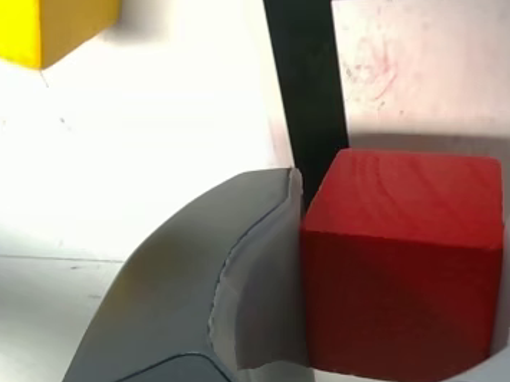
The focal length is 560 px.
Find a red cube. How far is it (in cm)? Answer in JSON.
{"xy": [404, 257], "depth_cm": 10.9}
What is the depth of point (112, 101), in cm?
17.7
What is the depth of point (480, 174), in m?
0.126
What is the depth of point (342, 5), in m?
0.142
